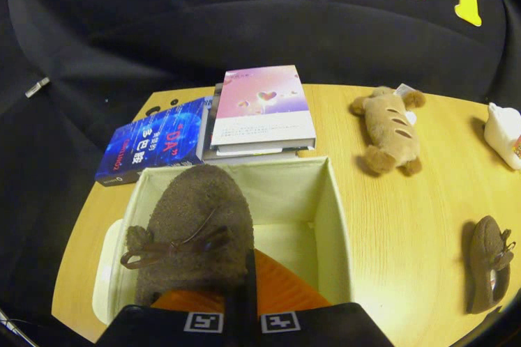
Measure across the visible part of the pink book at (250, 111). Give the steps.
True size: about 15.4 cm
Edges: (216, 114), (308, 106)
Apparent size = sqrt((308 - 216)^2 + (114 - 106)^2) = 92 px
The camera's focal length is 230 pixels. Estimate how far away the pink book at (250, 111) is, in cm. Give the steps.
Distance = focal length * true size / apparent size = 230 * 15.4 / 92 = 38.5 cm
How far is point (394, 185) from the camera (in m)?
0.337
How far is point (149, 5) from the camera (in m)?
0.434
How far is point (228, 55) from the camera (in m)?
0.573
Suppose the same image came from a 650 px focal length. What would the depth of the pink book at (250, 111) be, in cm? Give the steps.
Distance = focal length * true size / apparent size = 650 * 15.4 / 92 = 108.8 cm
